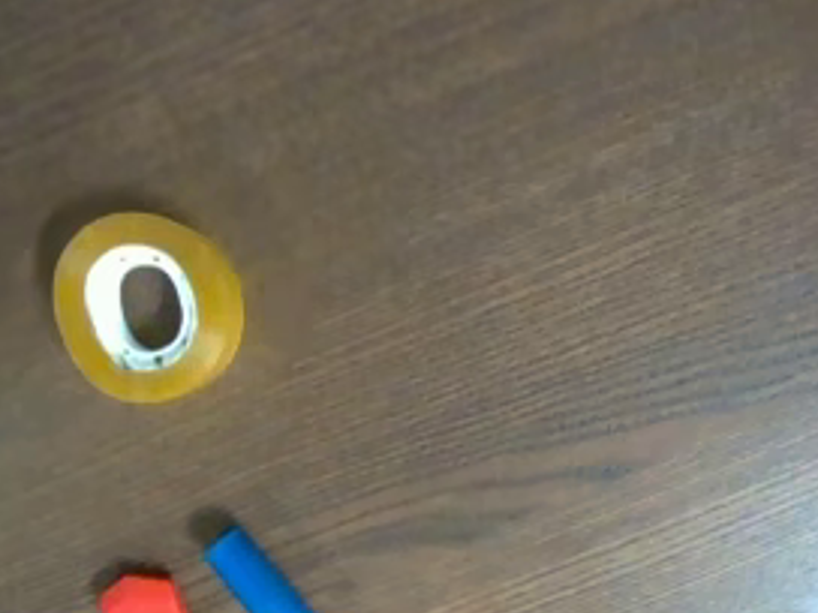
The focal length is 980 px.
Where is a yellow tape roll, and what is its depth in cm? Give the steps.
Position in the image: (127, 241)
Opposite edges: (55, 308), (242, 308)
Span in pixels = 242 - 55 = 187 px
Actual span ≈ 5.5 cm
Distance from the camera = focal length × actual span / span in pixels = 980 × 5.5 / 187 = 28.8 cm
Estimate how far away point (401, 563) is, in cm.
31.2
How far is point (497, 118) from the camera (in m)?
0.309
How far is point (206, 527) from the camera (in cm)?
31.2
